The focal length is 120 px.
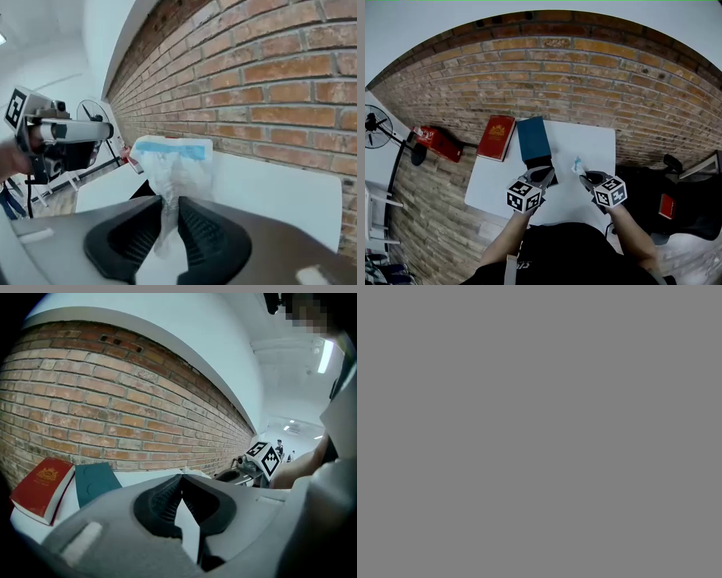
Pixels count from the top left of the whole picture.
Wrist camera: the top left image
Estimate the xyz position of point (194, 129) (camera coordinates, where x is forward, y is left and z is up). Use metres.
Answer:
(0.594, -0.076, 0.061)

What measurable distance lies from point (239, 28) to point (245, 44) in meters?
0.051

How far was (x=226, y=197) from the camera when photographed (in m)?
0.302

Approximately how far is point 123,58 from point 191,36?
0.825 m

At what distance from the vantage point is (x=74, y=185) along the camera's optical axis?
6.047ft

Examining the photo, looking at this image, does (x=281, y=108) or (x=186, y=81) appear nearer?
(x=281, y=108)

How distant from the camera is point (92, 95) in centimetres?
220.6

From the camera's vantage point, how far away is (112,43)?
0.591m

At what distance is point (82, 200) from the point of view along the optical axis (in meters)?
0.418

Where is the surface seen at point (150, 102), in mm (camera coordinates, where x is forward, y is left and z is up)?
(836, 197, 283)

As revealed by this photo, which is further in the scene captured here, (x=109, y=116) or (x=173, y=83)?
(x=109, y=116)

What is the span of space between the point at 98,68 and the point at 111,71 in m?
0.517

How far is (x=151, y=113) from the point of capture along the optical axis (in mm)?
892

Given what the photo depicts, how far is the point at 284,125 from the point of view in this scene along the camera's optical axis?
0.281 m

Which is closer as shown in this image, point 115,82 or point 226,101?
point 226,101

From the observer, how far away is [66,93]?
187.6 centimetres

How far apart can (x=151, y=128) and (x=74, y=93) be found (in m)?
2.320
